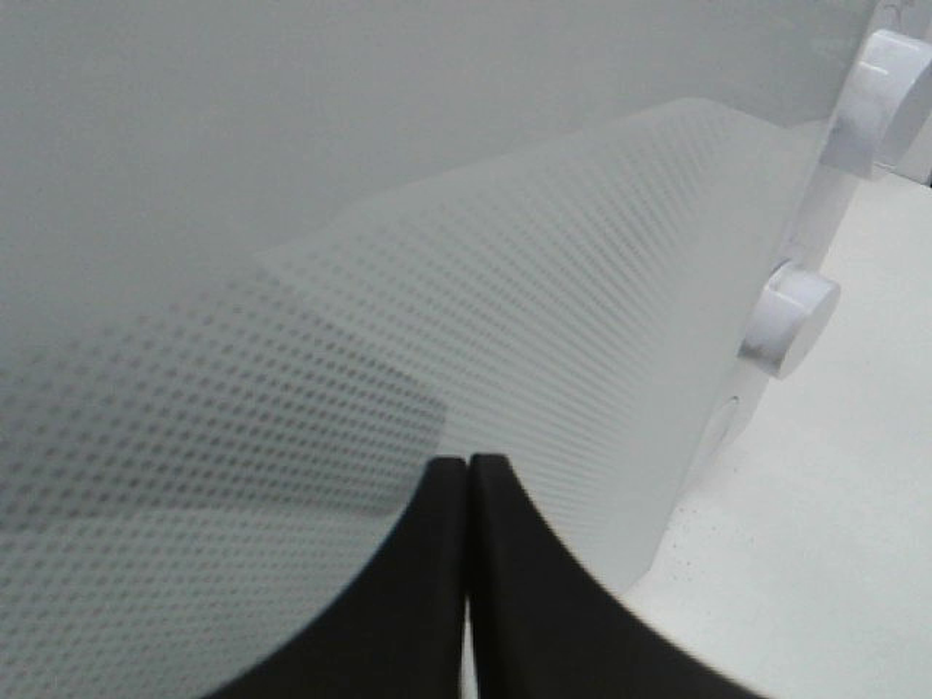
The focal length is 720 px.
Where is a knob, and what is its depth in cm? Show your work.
Pixel: (797, 302)
Edge pixels: (763, 370), (812, 272)
Span in pixels = sqrt((812 - 763)^2 + (370 - 272)^2) = 110 px
Real span ≈ 4.0 cm
Distance from the camera = focal length * real span / span in pixels = 720 * 4.0 / 110 = 26.2 cm
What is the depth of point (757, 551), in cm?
32.5
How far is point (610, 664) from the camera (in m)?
0.063
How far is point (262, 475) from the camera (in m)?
0.109
